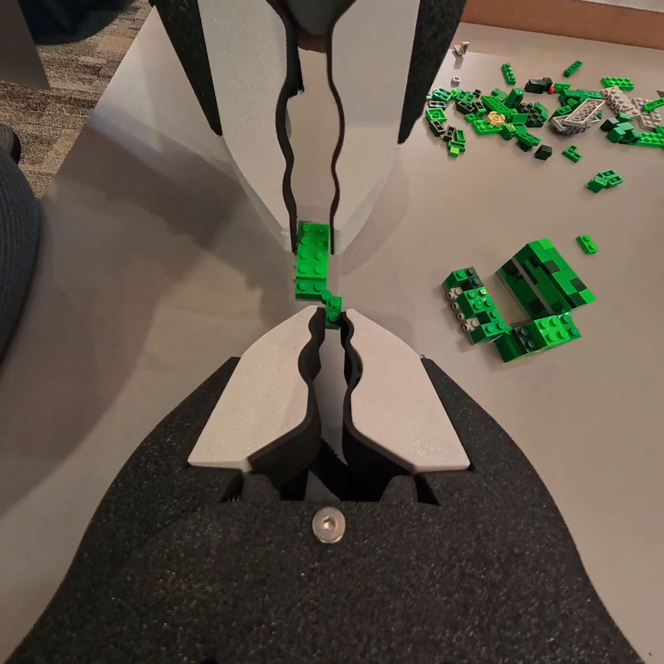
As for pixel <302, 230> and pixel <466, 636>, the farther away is pixel <302, 230>.
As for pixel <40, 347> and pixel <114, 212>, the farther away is pixel <114, 212>.
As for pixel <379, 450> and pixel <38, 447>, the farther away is pixel <38, 447>.
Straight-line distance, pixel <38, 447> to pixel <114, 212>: 15 cm.
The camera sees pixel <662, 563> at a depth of 14 cm.
